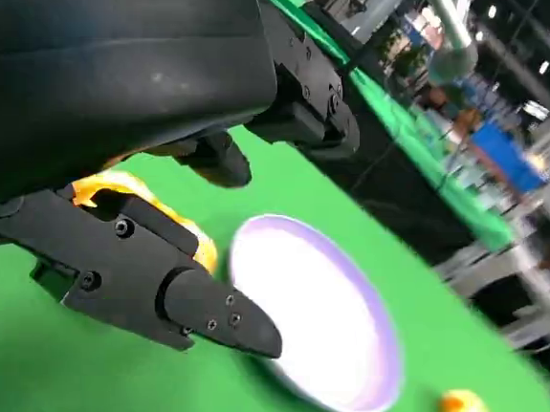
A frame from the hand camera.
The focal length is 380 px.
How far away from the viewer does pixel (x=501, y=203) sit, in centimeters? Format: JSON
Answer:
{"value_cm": 111.8}
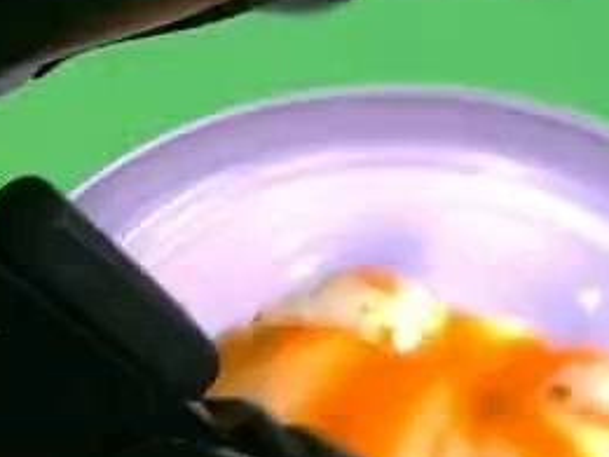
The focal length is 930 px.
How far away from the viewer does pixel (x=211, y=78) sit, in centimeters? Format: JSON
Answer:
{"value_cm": 36.4}
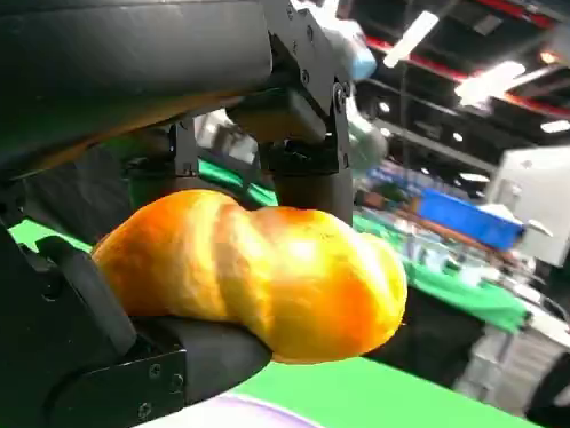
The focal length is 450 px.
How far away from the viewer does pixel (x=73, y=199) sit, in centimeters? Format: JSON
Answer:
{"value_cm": 109.4}
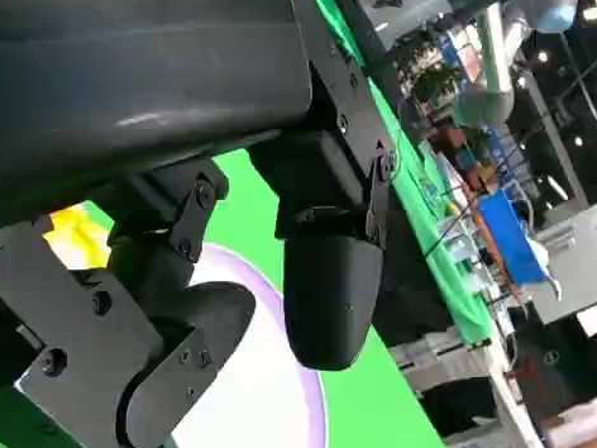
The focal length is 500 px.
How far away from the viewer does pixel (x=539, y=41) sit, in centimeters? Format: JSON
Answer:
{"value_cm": 482.7}
